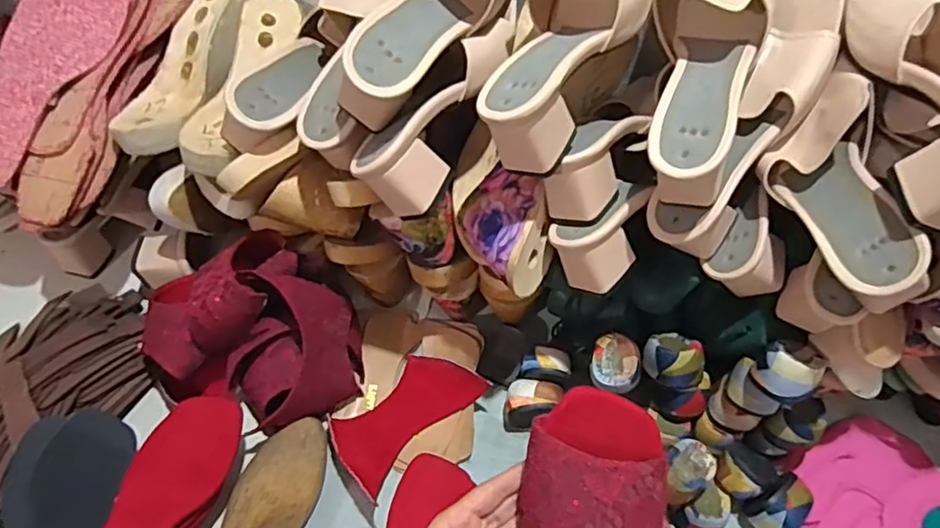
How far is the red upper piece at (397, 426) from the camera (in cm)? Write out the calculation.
Edges: (346, 473), (456, 363)
Real size ≈ 16.1 cm
Size in the image = √((456 - 346)² + (473 - 363)²) = 156 px
Focal length ≈ 620 px
Depth = focal length × real size / size in the image = 620 × 16.1 / 156 = 64.0 cm
